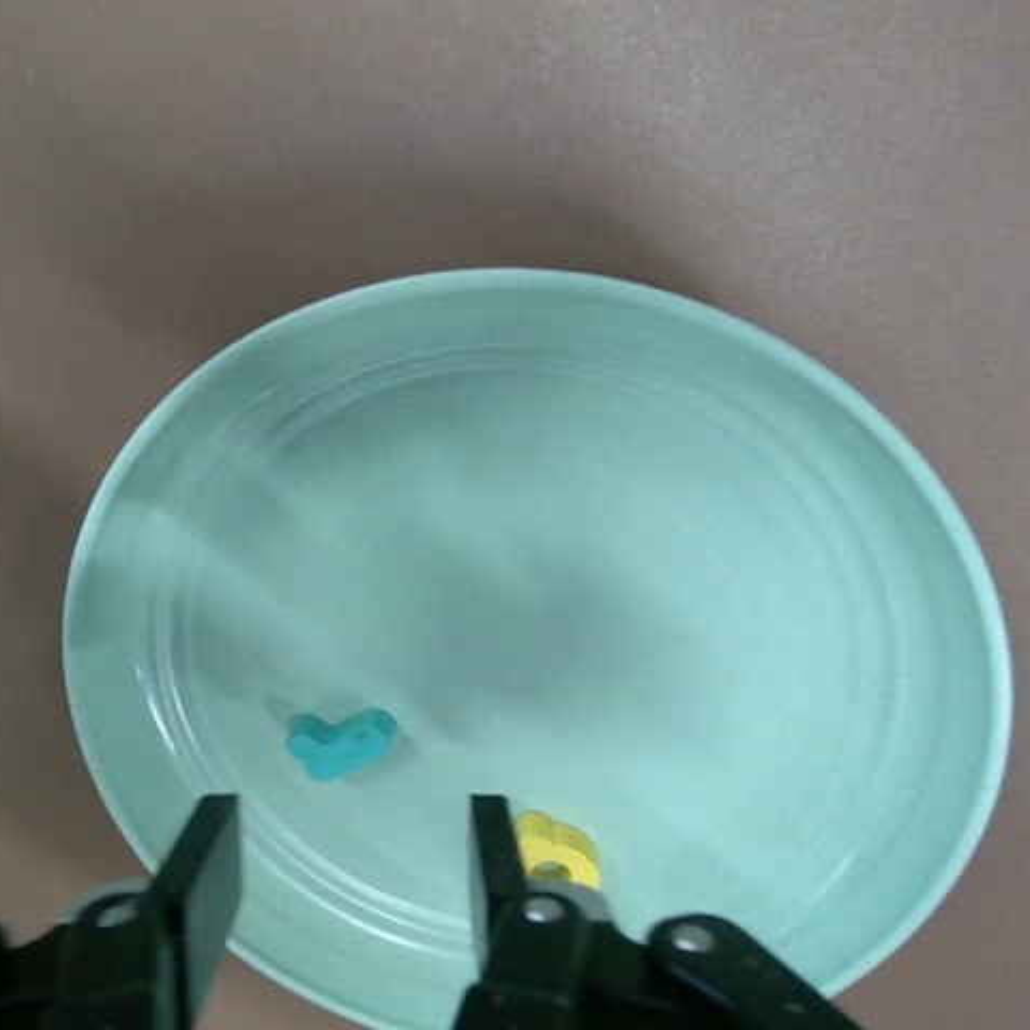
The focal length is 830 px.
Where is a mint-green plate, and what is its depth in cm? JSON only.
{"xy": [827, 582], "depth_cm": 17.2}
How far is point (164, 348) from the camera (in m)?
0.185
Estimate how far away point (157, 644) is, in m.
0.197
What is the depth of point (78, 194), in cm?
17.4
